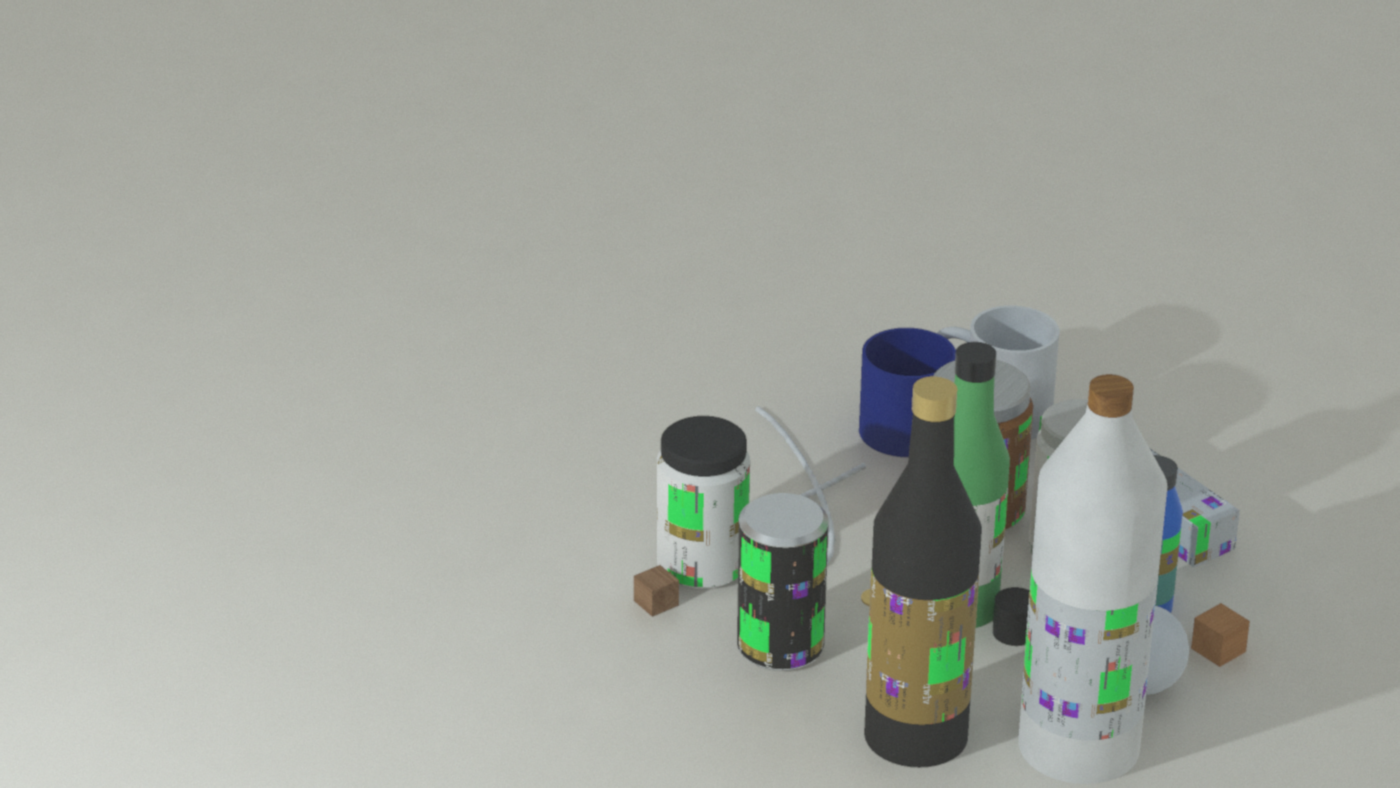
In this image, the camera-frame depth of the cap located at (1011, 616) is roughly 2.47 m.
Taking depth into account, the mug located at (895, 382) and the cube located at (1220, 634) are 0.36 m apart.
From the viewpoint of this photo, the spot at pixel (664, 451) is 2.49 m away.
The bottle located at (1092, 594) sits 2.26 m from the camera.
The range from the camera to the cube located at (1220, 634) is 2.45 m.
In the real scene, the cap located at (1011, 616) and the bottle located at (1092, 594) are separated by 0.22 m, point to point.
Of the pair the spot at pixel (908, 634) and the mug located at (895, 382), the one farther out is the mug located at (895, 382).
